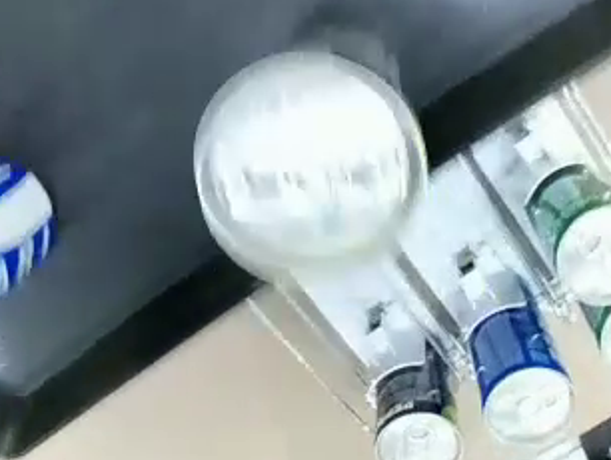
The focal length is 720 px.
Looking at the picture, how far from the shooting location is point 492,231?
474 mm

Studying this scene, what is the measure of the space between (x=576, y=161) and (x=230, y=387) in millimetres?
304

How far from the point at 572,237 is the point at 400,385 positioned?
0.500 ft

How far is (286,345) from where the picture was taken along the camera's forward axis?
529mm

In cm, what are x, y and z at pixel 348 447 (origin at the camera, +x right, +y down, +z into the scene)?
(3.3, 17.1, 55.6)

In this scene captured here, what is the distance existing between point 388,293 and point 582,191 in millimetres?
177

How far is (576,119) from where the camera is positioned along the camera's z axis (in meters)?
0.449

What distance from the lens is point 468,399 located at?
0.532 meters

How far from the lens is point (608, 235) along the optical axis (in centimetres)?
32.9

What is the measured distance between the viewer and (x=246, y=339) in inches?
20.90

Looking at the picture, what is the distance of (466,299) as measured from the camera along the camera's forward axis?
489mm

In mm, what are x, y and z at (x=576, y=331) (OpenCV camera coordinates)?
(199, 72, 504)

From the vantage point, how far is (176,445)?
57.3 centimetres

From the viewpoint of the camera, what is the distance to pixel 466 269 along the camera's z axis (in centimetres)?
48.2

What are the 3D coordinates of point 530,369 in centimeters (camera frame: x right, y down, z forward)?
(11.7, 7.1, 35.9)
